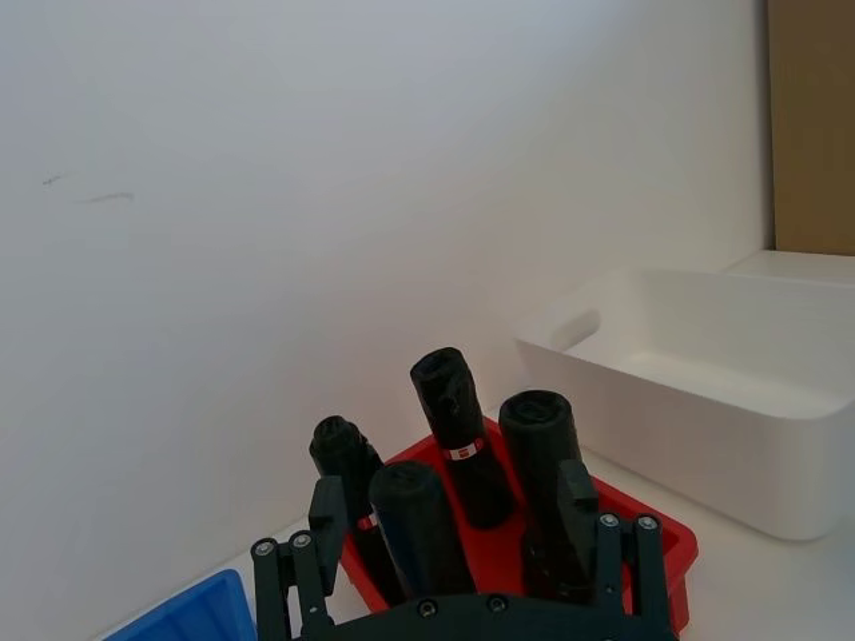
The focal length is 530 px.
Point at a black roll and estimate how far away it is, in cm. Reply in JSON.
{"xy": [441, 377], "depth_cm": 39.2}
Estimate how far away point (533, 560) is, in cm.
34.9
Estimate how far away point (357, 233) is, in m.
0.518
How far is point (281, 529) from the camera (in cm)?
53.2
